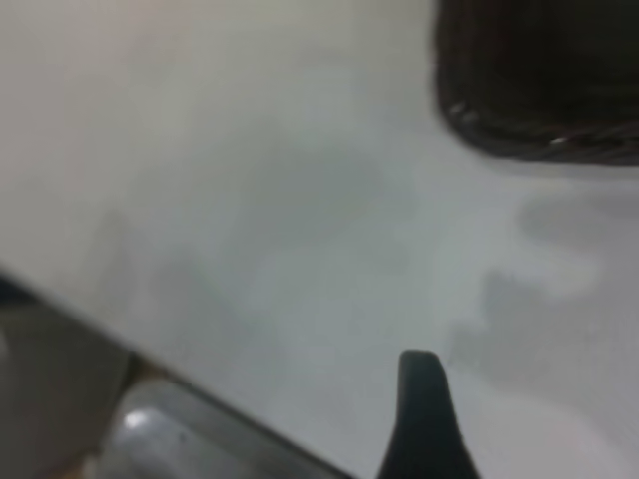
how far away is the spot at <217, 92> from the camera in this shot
378 mm
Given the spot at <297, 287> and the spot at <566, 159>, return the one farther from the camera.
the spot at <297, 287>
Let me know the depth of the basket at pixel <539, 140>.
221 mm
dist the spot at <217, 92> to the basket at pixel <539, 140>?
219 mm
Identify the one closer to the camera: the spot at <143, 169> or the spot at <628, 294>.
the spot at <628, 294>
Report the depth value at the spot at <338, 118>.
354 mm
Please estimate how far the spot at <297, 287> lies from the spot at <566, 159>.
182 mm
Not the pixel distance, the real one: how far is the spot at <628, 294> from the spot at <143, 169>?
292 mm
